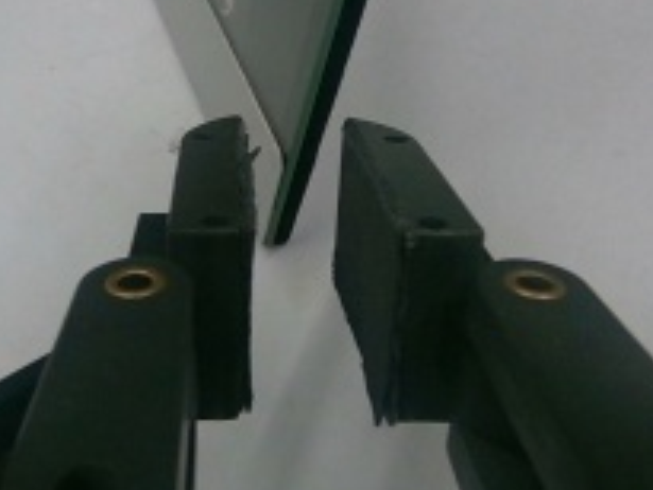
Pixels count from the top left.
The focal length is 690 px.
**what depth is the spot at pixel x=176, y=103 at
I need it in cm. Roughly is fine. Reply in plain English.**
It's about 16 centimetres away.

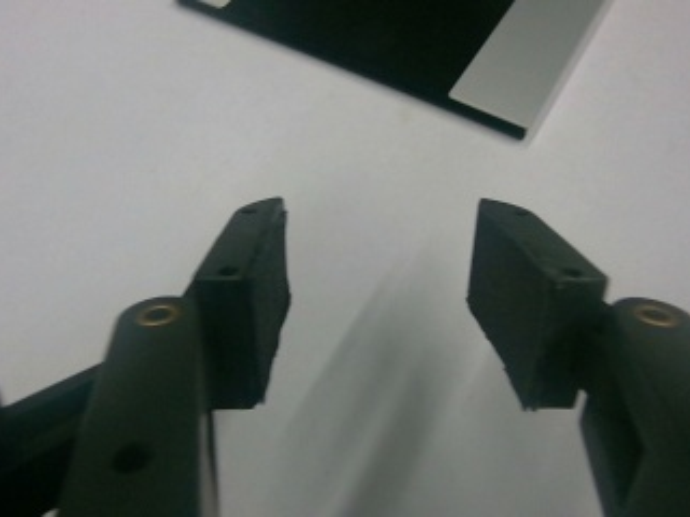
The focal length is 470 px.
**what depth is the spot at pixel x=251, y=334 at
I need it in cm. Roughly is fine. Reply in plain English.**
It's about 7 centimetres away.

